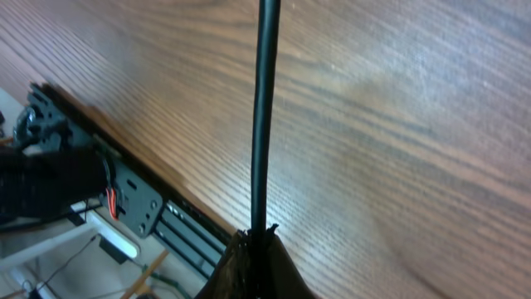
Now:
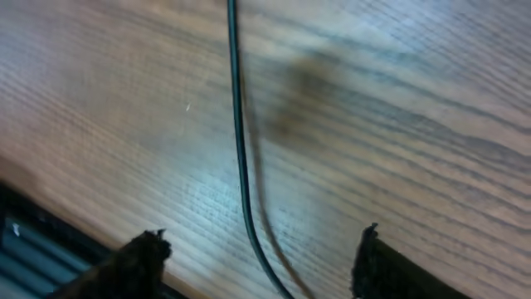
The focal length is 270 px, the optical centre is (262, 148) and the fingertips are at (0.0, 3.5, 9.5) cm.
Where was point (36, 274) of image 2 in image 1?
[188, 246]
